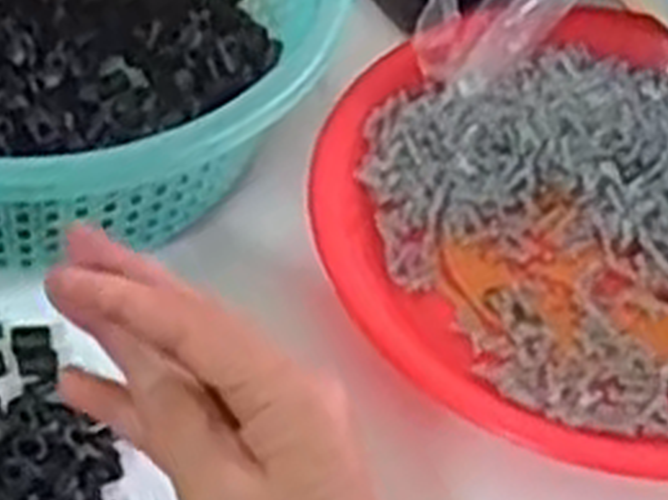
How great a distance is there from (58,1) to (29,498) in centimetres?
24.7

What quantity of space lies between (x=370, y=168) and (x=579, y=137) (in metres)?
0.084

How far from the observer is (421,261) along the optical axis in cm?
56.5

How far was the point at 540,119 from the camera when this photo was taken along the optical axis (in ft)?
1.941

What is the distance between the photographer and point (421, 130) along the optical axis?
0.593 m

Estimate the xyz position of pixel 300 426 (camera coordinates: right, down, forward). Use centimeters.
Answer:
(-1.0, 5.0, 42.0)

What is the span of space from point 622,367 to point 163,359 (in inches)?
7.21

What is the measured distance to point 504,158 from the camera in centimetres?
59.0

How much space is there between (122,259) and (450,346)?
0.138 meters

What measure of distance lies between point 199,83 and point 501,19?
127mm

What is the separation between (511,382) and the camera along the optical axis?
20.87 inches

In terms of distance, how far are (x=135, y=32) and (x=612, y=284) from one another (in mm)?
226

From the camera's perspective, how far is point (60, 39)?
616mm

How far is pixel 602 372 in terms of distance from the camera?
53.6 cm

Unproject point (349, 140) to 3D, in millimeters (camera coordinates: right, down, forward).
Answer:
(6, -43, 579)

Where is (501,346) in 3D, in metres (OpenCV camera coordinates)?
(0.061, 0.035, 0.542)

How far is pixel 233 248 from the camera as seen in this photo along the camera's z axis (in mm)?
563

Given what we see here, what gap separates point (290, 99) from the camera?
527mm
